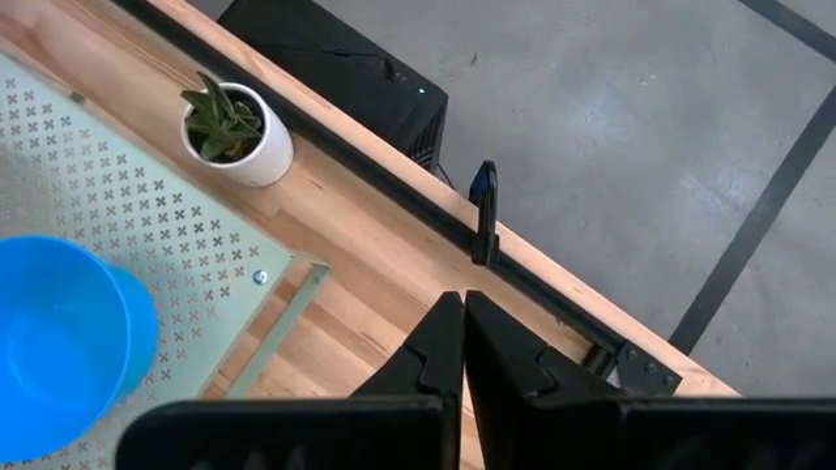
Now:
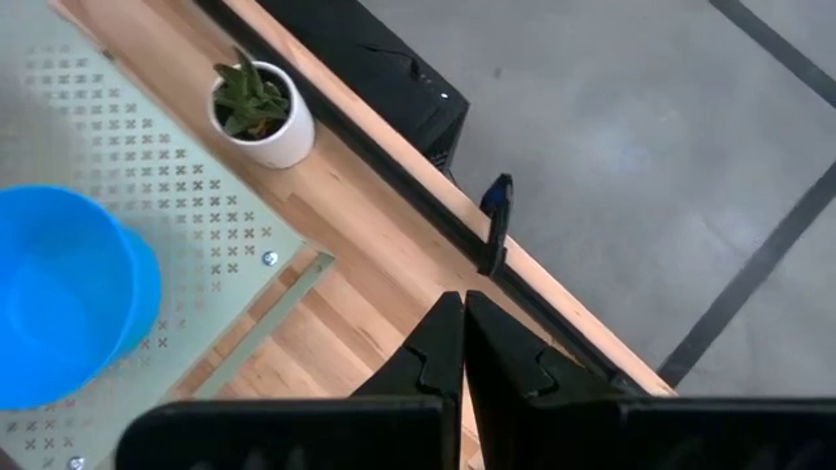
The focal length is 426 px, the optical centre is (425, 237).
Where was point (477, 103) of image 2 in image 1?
[456, 94]
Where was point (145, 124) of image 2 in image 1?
[120, 161]
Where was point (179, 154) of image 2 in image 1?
[157, 186]
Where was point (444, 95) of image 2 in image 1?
[422, 91]
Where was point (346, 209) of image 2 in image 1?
[335, 217]
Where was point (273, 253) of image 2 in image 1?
[263, 272]
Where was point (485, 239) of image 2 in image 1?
[475, 229]
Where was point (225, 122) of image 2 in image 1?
[200, 147]
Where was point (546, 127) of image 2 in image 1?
[529, 108]
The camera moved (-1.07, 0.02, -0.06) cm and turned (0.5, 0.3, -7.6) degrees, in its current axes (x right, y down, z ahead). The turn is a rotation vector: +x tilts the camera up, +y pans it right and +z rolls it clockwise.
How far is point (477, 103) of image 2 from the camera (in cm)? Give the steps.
Same point in image 1: (456, 94)
Lens distortion: small
Corrected for the turn = (456, 94) rotated by (-0.5, -0.3, 7.6) degrees = (472, 103)
Shift in x = 472 - 477 = -5 px, too small to triangulate
Estimated depth: about 130.7 cm
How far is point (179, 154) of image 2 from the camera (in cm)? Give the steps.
Same point in image 1: (157, 186)
Lens distortion: small
Corrected for the turn = (157, 186) rotated by (-0.5, -0.3, 7.6) degrees = (163, 154)
Shift in x = 163 - 179 = -16 px
Pixels from centre = 163 - 425 = -262 px
Depth = (focal length * move right - pixels from centre * move ahead) / shift = (426 * (-1.07) - (-262) * (-0.06)) / (-16) = (-455.82 - 15.72) / (-16) = -471.54 / (-16) = 29.5 cm
